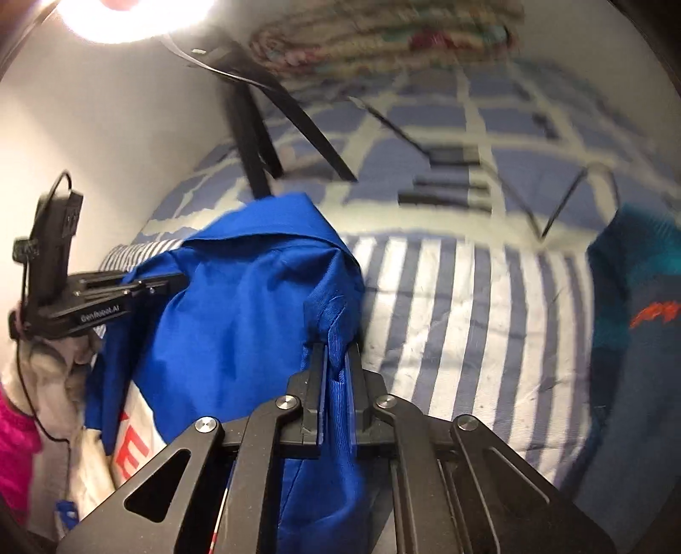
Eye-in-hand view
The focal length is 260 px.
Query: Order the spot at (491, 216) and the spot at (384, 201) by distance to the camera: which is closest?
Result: The spot at (491, 216)
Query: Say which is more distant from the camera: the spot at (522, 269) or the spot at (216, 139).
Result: The spot at (216, 139)
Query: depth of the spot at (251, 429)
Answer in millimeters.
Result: Around 61 mm
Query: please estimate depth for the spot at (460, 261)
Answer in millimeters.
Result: Around 146 mm
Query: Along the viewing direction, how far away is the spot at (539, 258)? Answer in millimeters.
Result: Around 128 mm
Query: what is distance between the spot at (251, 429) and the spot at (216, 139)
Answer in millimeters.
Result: Around 702 mm
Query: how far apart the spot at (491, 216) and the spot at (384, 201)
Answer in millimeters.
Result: Around 96 mm
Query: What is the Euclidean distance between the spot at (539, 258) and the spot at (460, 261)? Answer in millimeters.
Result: Around 56 mm
